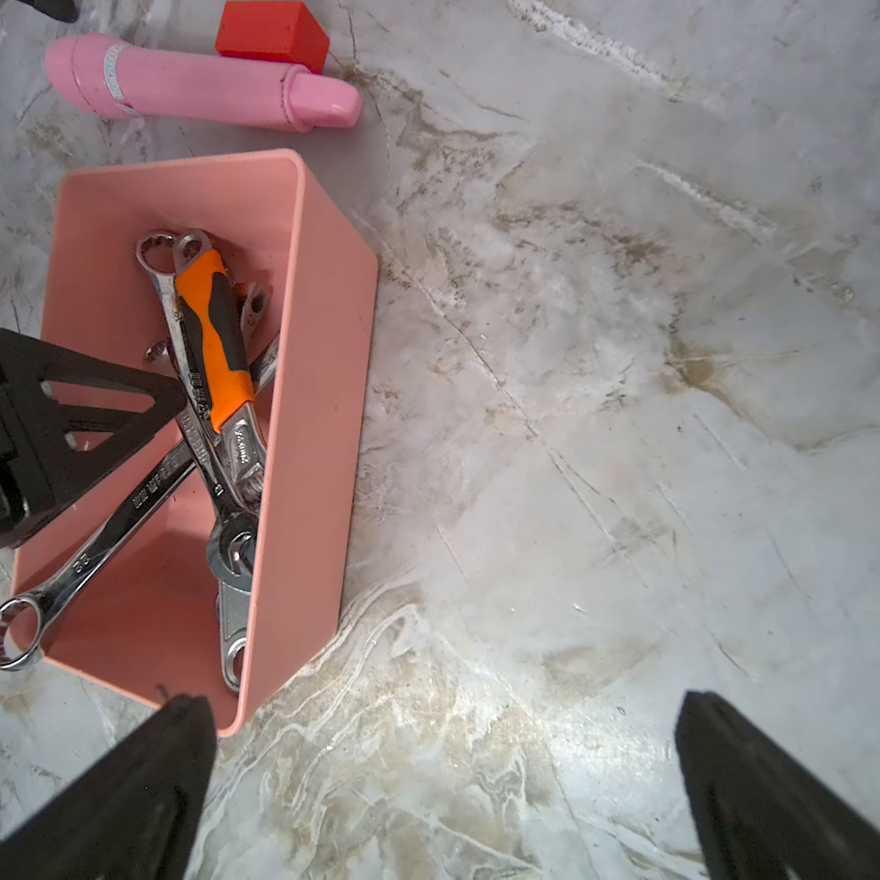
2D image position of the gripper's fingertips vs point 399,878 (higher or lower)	higher
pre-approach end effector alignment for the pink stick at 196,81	15.4 cm left, 13.4 cm up
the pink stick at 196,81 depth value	29.5 cm
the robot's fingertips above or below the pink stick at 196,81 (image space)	below
